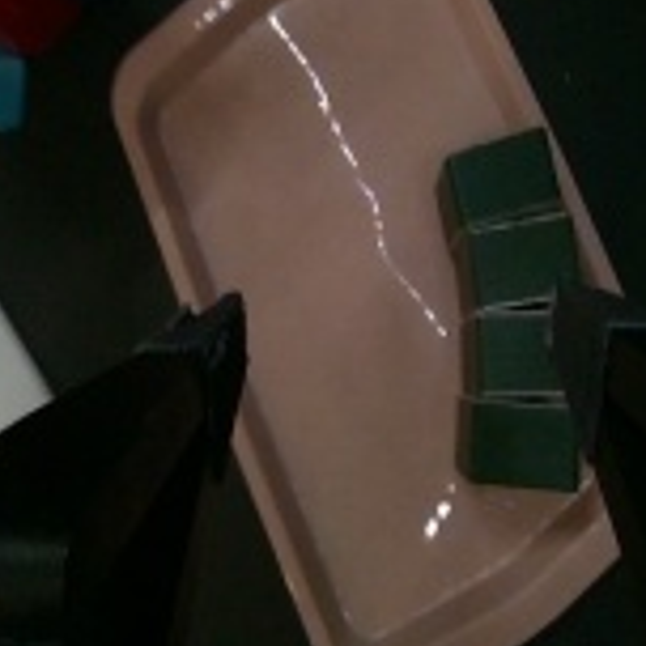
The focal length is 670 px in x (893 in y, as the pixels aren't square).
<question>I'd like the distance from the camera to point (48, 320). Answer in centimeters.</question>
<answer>Roughly 26.3 cm from the viewpoint.</answer>
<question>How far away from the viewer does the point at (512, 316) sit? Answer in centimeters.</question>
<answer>Roughly 23.5 cm from the viewpoint.</answer>
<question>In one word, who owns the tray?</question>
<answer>Unknown</answer>
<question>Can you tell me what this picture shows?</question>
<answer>Two dark gripper fingers reach over a pinkish tray that holds a row of four dark green blocks along one side.</answer>
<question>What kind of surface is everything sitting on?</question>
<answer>It's a dark, nearly black surface.</answer>
